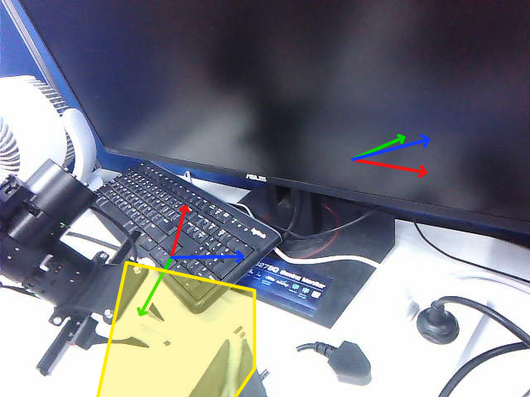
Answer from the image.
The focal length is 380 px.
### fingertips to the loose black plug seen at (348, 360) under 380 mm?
yes

